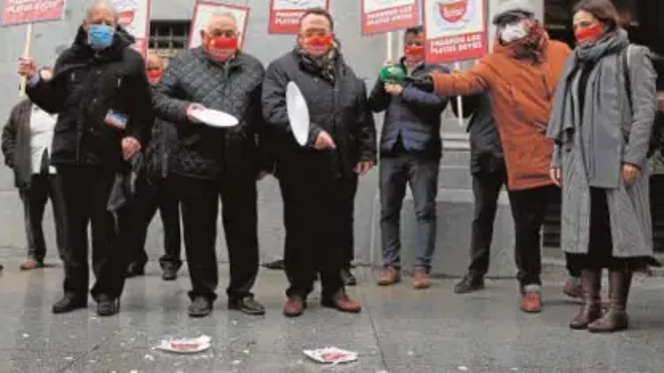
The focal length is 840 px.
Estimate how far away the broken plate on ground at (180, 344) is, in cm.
443.4
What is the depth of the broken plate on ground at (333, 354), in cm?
425.6
